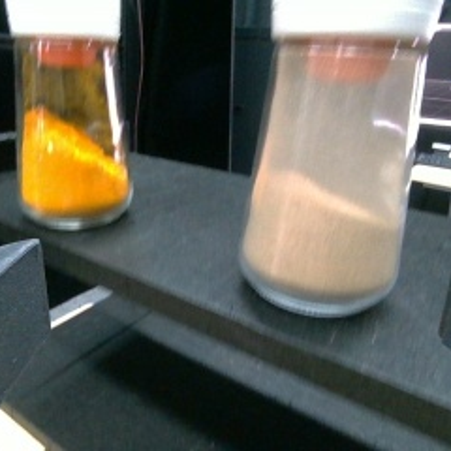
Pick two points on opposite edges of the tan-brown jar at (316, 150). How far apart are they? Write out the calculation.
True size ≈ 6.0 cm
Endpoints: (260, 143), (412, 163)
Apparent size = √((412 - 260)² + (163 - 143)²) = 153 px
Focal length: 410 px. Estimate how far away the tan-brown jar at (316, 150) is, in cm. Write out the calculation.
Depth = focal length × true size / apparent size = 410 × 6.0 / 153 = 16.1 cm
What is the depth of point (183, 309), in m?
0.173
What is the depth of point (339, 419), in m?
0.294
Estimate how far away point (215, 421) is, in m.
0.286
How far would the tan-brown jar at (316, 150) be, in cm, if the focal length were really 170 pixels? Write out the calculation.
Depth = focal length × true size / apparent size = 170 × 6.0 / 153 = 6.7 cm
